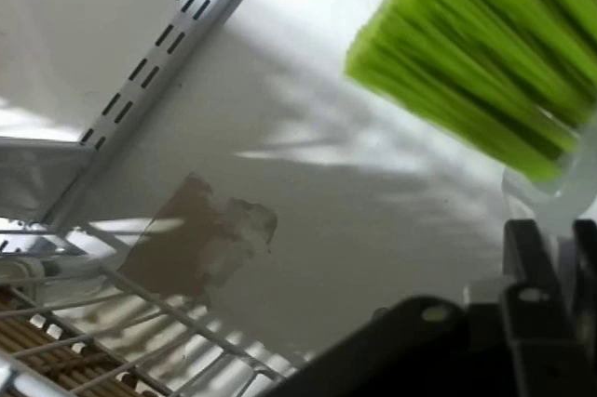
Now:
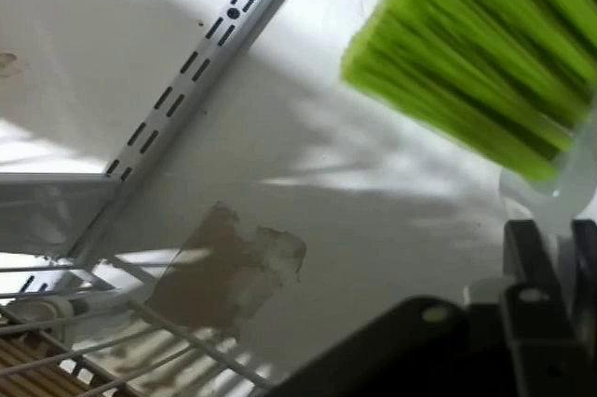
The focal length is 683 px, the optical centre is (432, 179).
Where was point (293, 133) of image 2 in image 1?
[267, 107]
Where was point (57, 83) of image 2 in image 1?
[33, 52]
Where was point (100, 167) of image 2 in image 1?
[74, 136]
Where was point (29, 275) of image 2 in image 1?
[2, 239]
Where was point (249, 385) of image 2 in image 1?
[218, 351]
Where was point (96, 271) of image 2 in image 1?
[69, 238]
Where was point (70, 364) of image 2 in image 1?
[39, 320]
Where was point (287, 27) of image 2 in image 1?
[262, 2]
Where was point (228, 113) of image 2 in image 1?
[203, 87]
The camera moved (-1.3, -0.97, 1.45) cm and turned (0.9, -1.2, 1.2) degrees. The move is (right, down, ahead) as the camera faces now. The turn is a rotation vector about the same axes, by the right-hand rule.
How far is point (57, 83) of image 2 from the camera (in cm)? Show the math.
Match in image 1: (33, 52)
Lens distortion: small
With the camera's turn undone = (33, 52) rotated by (-0.9, 1.2, -1.2) degrees = (51, 73)
Disparity in y = 73 − 83 = -10 px
Pixels from centre = 73 − 179 = -106 px
Depth = (focal length × move down − pixels from centre × move ahead) / disparity = (683 × (-0.97) − (-106) × 1.45) / (-10) = (-662.51 − (-153.7)) / (-10) = -508.81 / (-10) = 50.9 cm
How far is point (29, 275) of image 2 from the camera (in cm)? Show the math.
Match in image 1: (2, 239)
Lens distortion: small
With the camera's turn undone = (2, 239) rotated by (-0.9, 1.2, -1.2) degrees = (22, 258)
Disparity in y = 258 − 275 = -17 px
Pixels from centre = 258 − 179 = 79 px
Depth = (focal length × move down − pixels from centre × move ahead) / disparity = (683 × (-0.97) − 79 × 1.45) / (-17) = (-662.51 − 114.55) / (-17) = -777.06 / (-17) = 45.7 cm
